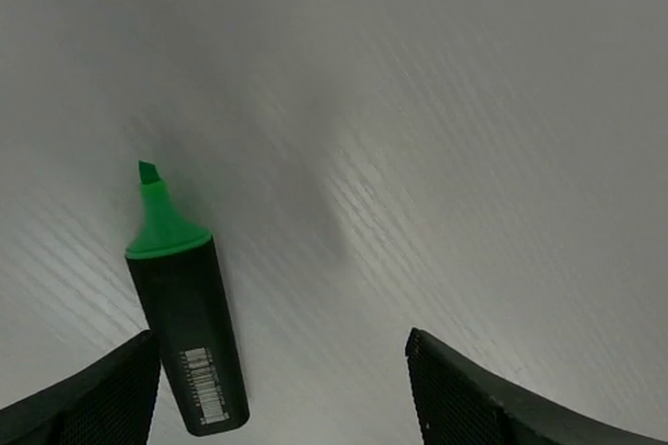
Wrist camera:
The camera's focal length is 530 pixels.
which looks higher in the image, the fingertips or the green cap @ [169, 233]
The green cap @ [169, 233].
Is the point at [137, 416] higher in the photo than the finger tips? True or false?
False.
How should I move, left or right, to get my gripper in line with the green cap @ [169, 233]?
left
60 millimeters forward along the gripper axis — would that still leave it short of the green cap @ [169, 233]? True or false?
False.
